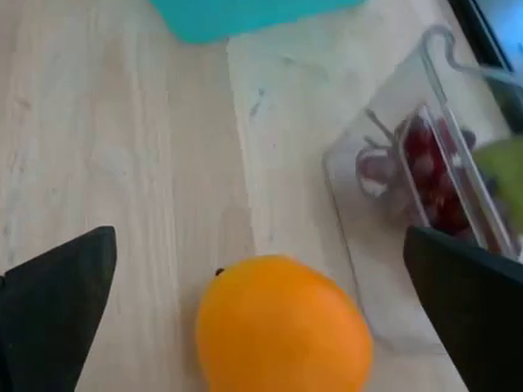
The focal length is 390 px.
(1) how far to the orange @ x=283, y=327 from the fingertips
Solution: 6.3 centimetres
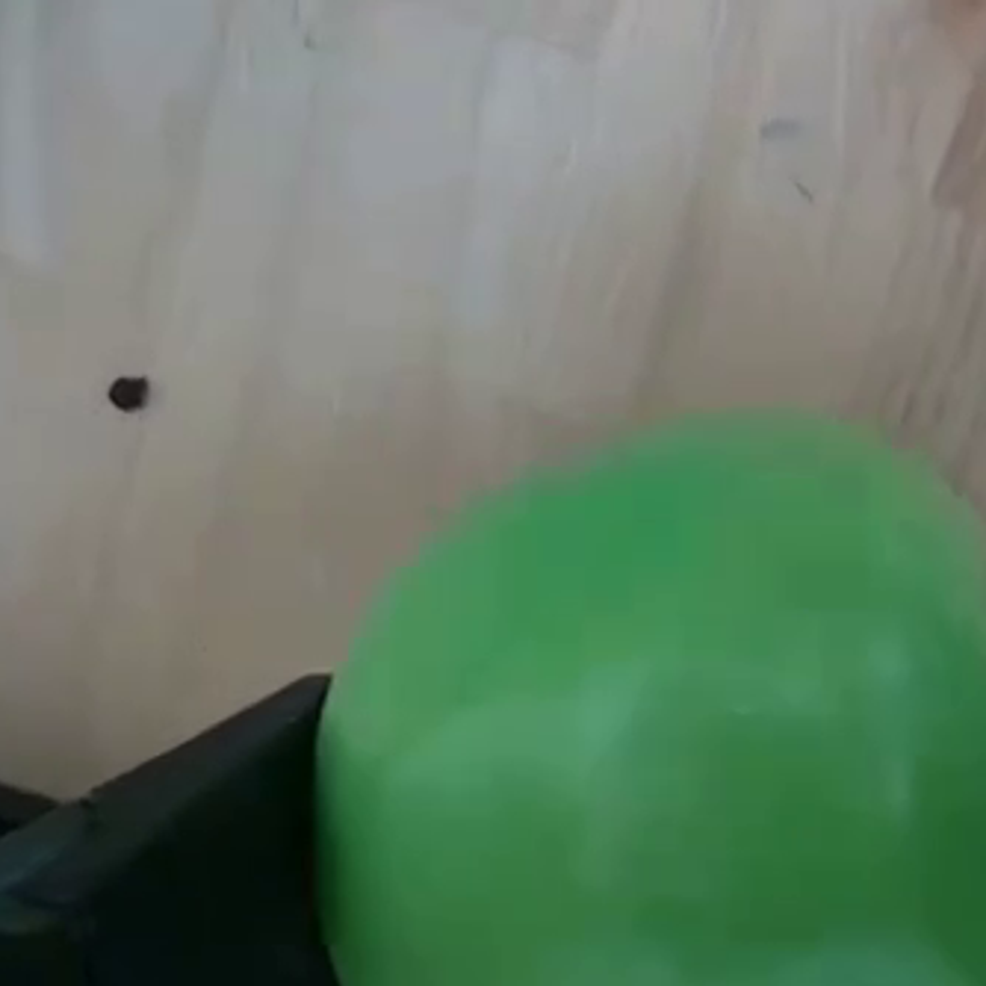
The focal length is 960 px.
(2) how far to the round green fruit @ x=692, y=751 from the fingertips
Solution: 4.2 centimetres
